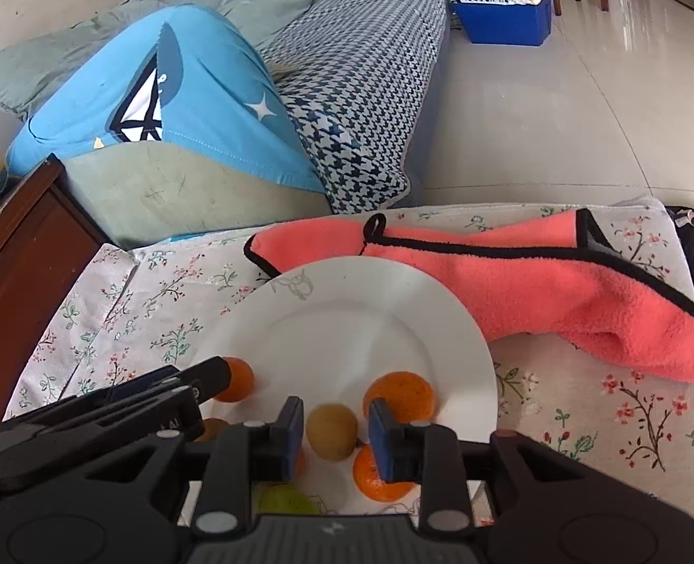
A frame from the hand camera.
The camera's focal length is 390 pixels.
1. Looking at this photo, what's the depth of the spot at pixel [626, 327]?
About 6 in.
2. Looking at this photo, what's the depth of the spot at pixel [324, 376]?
About 9 in.
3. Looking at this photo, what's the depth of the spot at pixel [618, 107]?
About 32 in.
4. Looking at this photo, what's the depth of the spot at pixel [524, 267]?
About 7 in.
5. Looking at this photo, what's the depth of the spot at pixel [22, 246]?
About 14 in.
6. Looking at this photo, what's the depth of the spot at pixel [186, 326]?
About 13 in.
